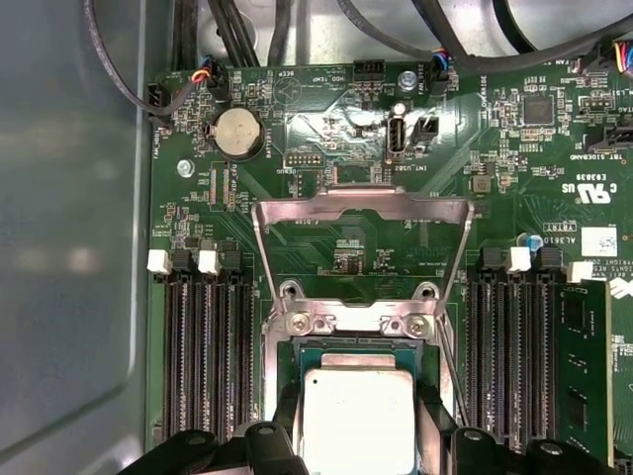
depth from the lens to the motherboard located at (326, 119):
165 mm
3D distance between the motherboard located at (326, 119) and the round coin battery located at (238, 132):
37 mm
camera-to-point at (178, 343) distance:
164 mm
